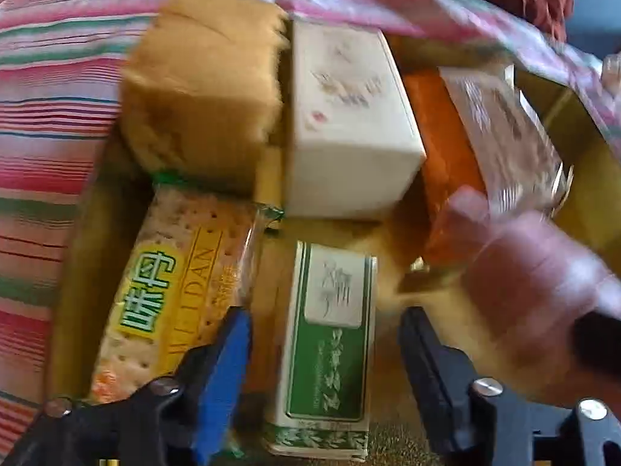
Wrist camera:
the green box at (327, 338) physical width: 2.8 centimeters
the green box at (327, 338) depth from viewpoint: 11.4 centimeters
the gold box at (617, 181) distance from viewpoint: 17.8 centimeters
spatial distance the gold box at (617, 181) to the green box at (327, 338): 20.2 centimeters
